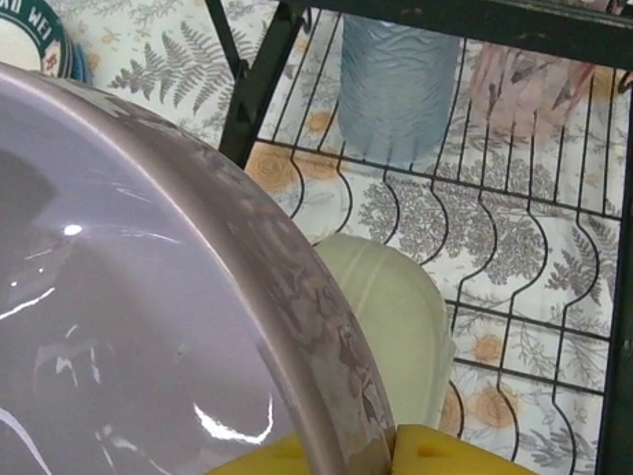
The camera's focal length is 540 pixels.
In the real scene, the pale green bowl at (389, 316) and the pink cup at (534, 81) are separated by 9.1 in, point to point.
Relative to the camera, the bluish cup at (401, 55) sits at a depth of 12.1 in.
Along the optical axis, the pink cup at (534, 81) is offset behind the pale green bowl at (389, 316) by 5.6 in.
